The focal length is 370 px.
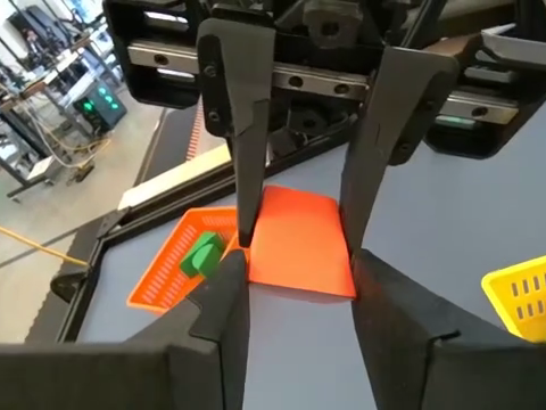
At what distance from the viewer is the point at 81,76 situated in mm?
4434

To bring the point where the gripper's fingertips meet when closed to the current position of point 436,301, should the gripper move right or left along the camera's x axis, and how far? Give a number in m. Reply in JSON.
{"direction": "right", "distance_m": 0.024}

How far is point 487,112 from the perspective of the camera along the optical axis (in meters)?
0.159

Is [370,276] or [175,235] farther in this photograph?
[175,235]

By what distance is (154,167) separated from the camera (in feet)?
10.064

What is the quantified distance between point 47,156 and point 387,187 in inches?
185.52

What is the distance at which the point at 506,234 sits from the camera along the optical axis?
337mm

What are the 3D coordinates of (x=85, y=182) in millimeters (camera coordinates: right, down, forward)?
(-1849, -219, 3591)

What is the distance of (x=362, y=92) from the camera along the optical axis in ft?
0.513

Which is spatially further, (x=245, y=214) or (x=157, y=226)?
(x=157, y=226)

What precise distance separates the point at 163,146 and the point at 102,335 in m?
3.030

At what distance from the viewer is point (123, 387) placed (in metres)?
0.035

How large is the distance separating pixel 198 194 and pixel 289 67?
47.8cm

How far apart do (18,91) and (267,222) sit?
16.120 ft

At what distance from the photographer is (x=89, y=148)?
4284 mm

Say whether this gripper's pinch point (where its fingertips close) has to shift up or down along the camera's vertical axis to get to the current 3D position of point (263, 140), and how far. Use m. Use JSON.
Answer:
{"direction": "up", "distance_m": 0.044}

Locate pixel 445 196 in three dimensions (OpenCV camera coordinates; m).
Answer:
(0.185, -0.009, 0.399)

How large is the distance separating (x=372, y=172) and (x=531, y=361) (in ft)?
0.315

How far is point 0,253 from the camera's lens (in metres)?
3.309

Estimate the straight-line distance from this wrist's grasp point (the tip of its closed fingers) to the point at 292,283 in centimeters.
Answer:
0.8

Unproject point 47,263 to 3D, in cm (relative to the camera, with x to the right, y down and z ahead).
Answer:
(-172.2, 44.6, 275.2)

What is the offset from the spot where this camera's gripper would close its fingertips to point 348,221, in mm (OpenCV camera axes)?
(18, -15, 17)

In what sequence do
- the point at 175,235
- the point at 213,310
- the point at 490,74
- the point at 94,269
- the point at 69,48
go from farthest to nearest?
the point at 69,48
the point at 94,269
the point at 175,235
the point at 490,74
the point at 213,310

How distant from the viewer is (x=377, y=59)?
0.490 feet

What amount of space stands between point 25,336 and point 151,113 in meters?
2.781

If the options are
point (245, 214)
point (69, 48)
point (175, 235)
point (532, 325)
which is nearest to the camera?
point (245, 214)

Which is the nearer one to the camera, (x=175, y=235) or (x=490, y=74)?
(x=490, y=74)
